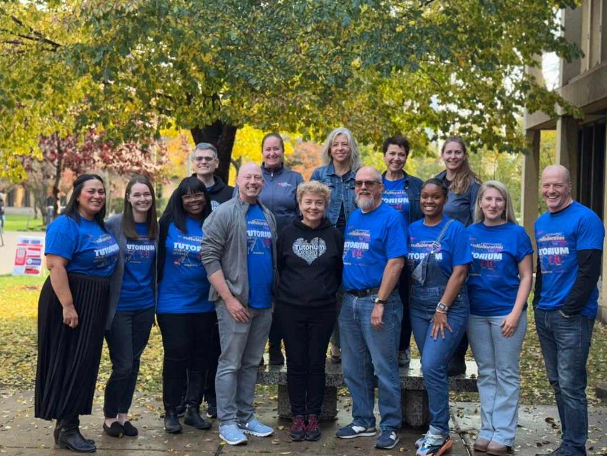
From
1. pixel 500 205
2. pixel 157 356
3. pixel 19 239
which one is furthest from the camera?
pixel 19 239

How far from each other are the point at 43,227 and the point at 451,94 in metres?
35.3

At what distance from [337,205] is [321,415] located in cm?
181

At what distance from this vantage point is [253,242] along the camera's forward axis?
5.95 m

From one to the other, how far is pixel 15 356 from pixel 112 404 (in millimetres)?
4153

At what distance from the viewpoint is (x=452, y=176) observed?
6220 millimetres

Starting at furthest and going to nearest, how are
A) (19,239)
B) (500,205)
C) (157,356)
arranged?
1. (19,239)
2. (157,356)
3. (500,205)

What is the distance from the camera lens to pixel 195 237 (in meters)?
6.06

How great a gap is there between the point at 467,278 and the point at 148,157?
1909 cm

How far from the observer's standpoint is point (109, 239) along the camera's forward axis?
19.0 feet

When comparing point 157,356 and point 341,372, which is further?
point 157,356

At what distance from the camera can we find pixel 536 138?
1988 cm

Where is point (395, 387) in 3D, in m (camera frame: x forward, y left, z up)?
(5.87, -0.68, -1.19)

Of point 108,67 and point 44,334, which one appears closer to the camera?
point 44,334

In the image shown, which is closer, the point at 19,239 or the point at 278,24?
the point at 278,24

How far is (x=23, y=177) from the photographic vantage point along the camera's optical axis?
13.4 m

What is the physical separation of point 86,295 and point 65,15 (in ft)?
22.2

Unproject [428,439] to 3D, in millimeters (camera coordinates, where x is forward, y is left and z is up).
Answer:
(5721, -909, -1529)

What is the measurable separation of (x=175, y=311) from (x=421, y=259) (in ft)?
6.18

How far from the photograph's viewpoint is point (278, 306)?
592cm

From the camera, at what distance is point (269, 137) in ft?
21.1

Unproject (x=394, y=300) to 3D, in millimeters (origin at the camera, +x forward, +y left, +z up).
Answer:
(5795, -668, -532)

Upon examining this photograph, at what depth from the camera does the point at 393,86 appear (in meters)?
13.9
